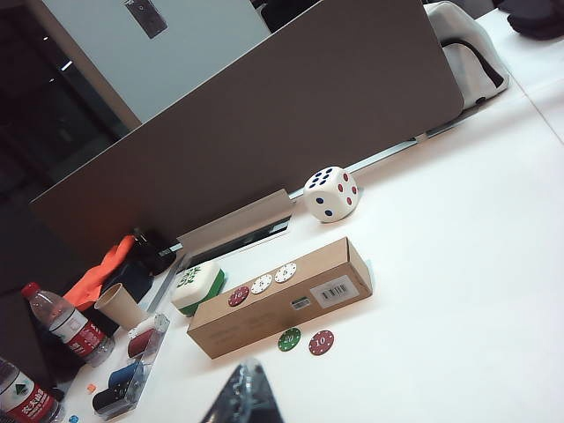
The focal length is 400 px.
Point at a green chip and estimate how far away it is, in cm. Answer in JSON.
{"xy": [291, 337], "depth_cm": 58.7}
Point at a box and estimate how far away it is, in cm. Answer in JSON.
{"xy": [328, 279], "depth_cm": 55.6}
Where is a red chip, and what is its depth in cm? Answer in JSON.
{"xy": [322, 341], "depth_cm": 54.4}
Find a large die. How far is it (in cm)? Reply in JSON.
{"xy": [331, 189], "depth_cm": 74.3}
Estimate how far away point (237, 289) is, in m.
0.65
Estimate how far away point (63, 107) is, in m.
3.18
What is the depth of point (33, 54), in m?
3.06
